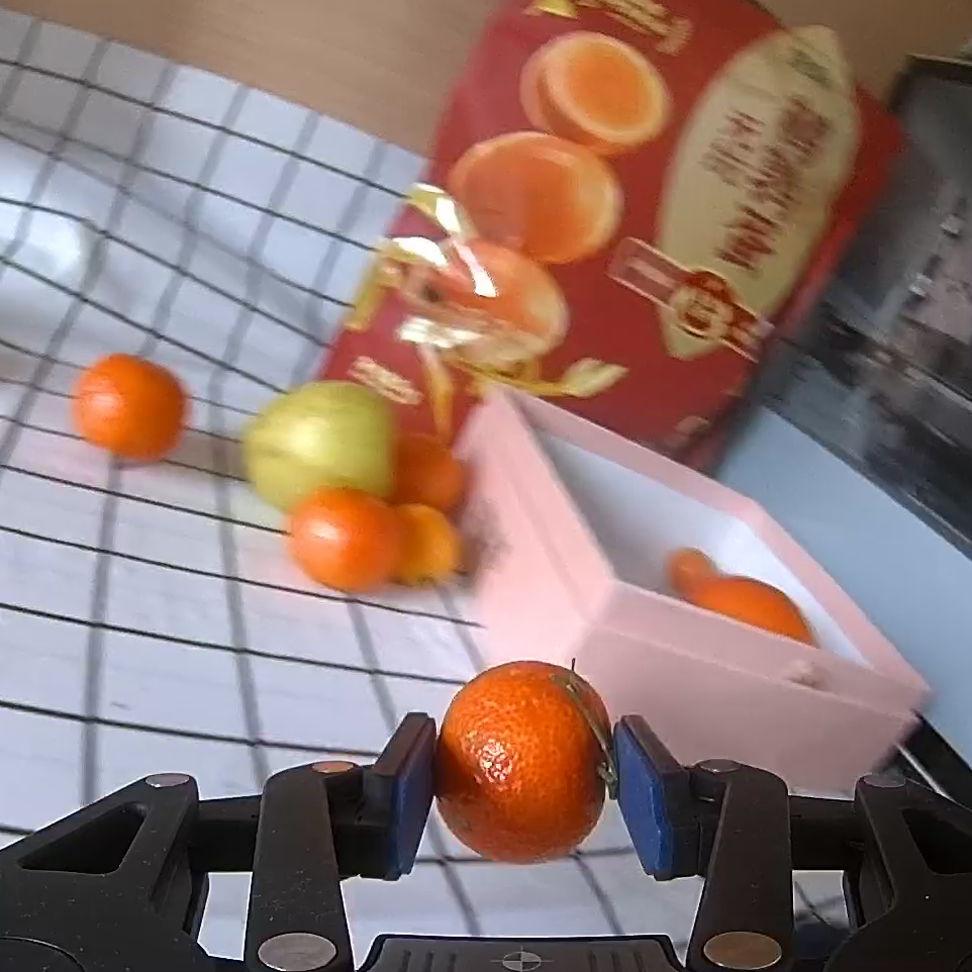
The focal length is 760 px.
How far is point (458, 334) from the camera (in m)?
0.40
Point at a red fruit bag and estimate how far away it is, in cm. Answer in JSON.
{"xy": [618, 217], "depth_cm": 38.4}
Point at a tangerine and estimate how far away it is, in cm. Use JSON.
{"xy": [522, 758], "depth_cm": 13.5}
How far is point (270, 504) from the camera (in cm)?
31.3
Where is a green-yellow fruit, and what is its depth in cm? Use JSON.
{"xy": [320, 448], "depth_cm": 28.7}
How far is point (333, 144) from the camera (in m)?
0.40
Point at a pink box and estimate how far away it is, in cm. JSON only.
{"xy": [679, 682], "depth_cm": 26.7}
